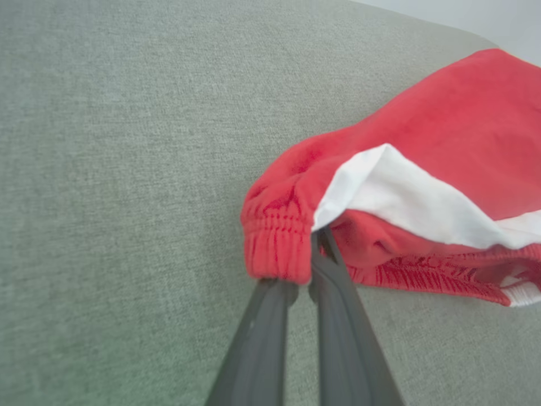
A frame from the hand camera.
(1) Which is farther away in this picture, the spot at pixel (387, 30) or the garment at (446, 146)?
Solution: The spot at pixel (387, 30)
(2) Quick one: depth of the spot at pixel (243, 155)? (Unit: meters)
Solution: 0.157 meters
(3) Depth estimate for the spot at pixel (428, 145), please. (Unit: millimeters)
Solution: 158 millimeters
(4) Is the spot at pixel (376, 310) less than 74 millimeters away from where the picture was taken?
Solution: Nope
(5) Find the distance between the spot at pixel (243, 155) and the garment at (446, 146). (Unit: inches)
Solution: 4.9 inches
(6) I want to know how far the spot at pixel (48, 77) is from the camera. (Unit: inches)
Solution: 5.8 inches
